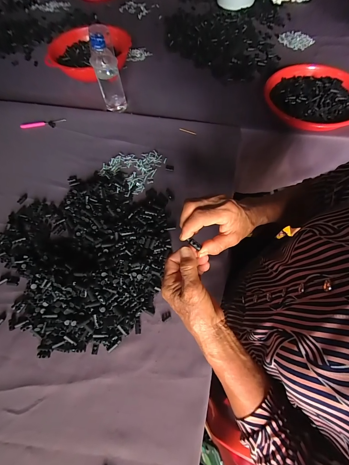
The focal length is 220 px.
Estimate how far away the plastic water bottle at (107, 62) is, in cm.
57.4
